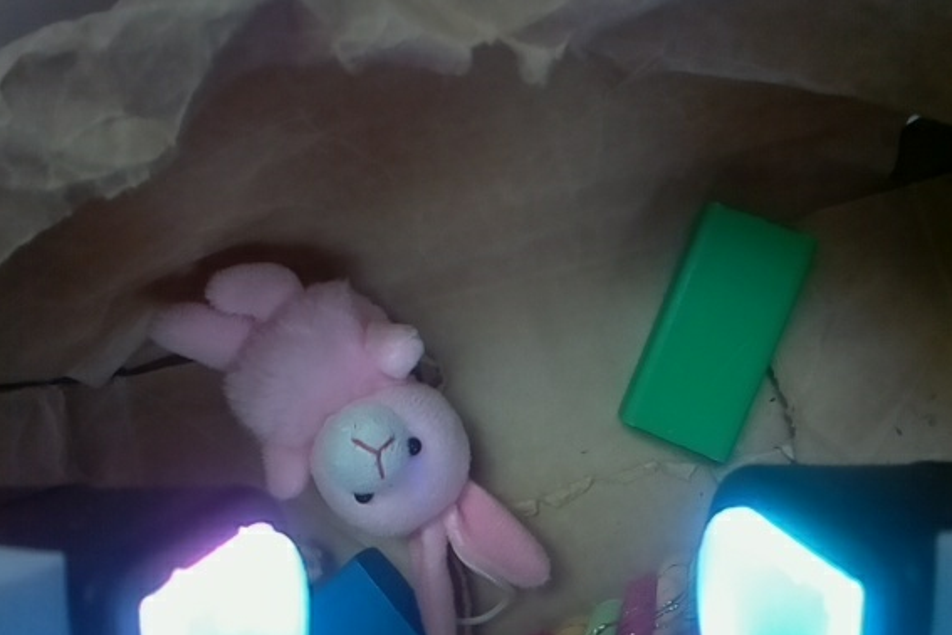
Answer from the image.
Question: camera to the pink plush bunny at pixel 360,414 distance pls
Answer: 11.7 cm

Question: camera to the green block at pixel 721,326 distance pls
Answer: 13.4 cm

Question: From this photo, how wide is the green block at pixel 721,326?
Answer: 2.9 cm

